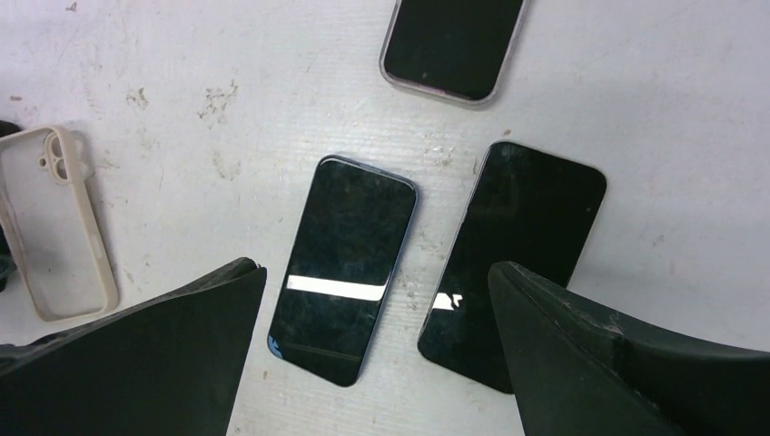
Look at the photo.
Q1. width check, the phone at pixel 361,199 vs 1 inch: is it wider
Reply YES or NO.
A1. YES

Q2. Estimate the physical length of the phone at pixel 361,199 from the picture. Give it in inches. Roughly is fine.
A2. It's 6 inches long.

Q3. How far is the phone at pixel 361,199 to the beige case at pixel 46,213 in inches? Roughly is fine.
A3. roughly 11 inches

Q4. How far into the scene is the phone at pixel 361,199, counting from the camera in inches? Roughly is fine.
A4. The camera is 10 inches from the phone at pixel 361,199.

